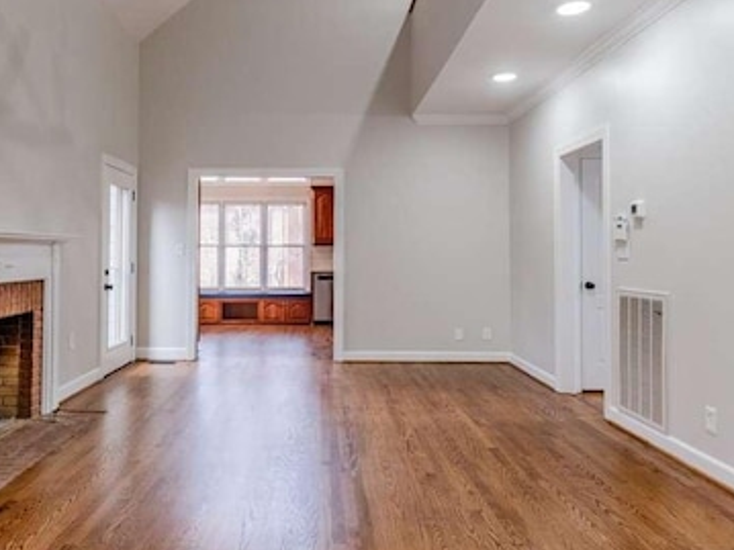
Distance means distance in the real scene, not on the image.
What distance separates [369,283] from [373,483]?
3.85m

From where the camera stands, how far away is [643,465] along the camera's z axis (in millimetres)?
3460

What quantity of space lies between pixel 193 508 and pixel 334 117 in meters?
4.93

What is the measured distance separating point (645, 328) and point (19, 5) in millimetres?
4566

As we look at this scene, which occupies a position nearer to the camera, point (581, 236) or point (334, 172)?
point (581, 236)

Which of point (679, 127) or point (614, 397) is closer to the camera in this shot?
point (679, 127)

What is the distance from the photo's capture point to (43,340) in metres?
4.16

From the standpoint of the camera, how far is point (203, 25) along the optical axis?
6.57m

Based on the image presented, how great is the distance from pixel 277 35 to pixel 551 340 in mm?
4238

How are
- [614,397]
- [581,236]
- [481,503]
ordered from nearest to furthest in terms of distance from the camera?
1. [481,503]
2. [614,397]
3. [581,236]

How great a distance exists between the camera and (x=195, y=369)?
612cm

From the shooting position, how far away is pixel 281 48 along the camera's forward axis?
6.64 meters

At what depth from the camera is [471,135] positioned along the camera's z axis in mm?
6830

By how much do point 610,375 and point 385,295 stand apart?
112 inches

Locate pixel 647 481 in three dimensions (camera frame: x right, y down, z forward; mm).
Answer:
(1411, 1056, 3194)

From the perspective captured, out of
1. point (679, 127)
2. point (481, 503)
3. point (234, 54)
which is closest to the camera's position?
point (481, 503)

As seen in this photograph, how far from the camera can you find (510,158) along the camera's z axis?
679 cm

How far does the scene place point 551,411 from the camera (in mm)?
4663

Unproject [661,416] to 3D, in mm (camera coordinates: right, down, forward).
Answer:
(1728, 843, 3745)

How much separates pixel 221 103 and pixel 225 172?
2.46ft

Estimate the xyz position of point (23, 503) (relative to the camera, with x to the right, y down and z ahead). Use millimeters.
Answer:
(-1559, 1038, 2602)

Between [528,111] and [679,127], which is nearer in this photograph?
[679,127]

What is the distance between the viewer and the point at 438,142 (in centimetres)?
680
